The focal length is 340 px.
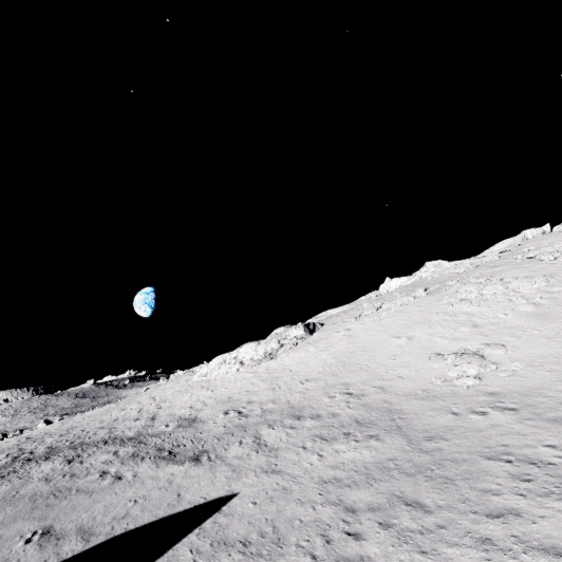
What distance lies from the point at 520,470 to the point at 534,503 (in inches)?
62.5

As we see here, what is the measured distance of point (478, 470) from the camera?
33.2ft

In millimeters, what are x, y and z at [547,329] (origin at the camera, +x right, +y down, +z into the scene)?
(16543, 3054, 19749)

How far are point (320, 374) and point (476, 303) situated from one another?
14.3 meters

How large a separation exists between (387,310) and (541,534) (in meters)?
27.5

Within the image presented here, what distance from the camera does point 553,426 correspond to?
11.3 meters

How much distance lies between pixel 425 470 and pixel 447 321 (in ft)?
57.3

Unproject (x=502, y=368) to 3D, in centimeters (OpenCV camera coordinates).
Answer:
(1195, 477, 1722)

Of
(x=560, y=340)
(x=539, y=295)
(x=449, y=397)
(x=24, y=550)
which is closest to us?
(x=24, y=550)

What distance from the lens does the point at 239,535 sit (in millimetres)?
10113

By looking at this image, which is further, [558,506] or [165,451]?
[165,451]

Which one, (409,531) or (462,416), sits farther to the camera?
(462,416)

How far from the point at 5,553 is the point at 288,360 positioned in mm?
23223

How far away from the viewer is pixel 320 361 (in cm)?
2850

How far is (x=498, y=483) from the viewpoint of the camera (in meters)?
9.23

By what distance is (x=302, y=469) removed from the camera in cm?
1334

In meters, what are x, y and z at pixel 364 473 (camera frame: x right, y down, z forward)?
(3.12, 7.17, 11.89)

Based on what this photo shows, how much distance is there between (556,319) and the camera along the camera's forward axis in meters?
20.5

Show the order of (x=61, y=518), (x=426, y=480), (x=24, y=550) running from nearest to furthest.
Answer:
(x=426, y=480), (x=24, y=550), (x=61, y=518)

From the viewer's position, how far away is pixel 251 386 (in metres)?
28.7

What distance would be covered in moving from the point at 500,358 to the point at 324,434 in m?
11.1

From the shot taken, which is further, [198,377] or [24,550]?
[198,377]

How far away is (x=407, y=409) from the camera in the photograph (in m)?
16.2
